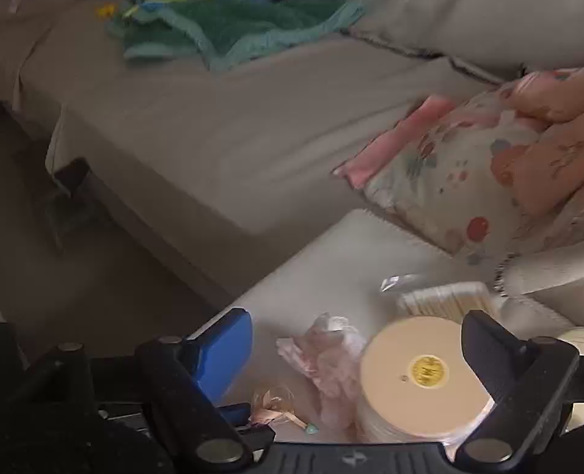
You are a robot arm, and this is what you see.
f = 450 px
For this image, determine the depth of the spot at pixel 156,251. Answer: 40 inches
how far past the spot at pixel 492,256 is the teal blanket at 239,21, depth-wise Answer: 18 inches
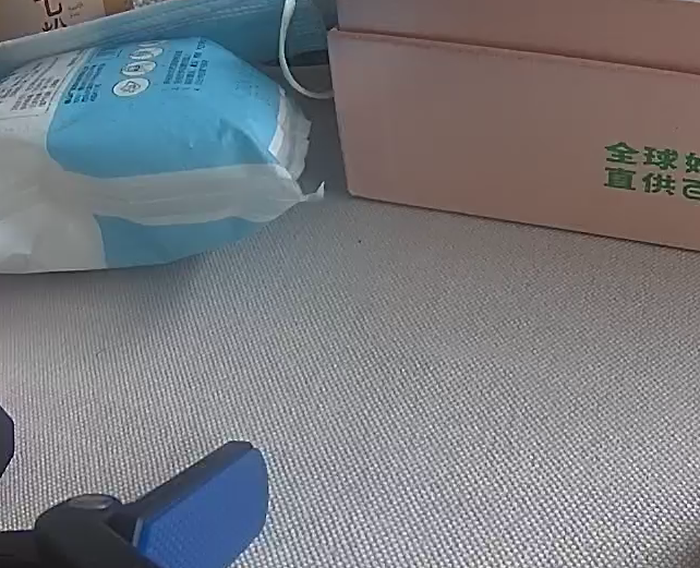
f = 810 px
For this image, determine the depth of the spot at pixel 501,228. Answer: 9 inches
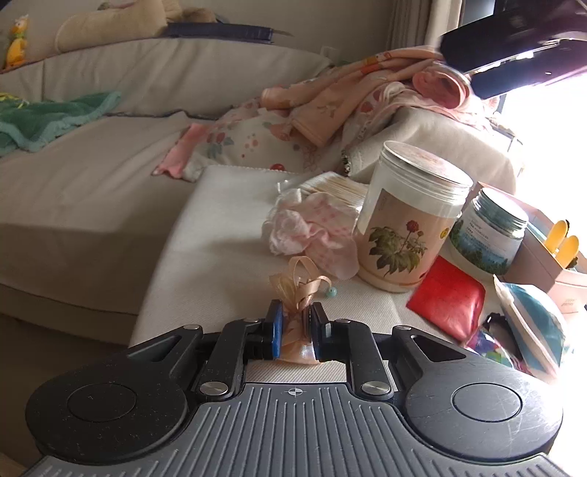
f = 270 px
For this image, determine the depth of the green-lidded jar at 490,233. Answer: 9 inches
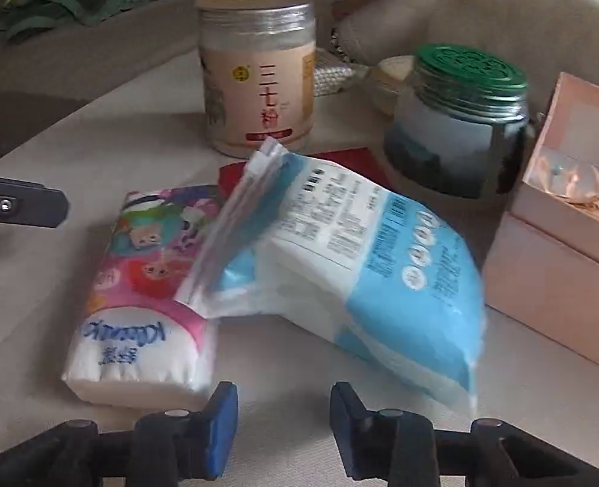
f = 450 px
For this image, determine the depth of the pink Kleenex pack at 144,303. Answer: 7 inches
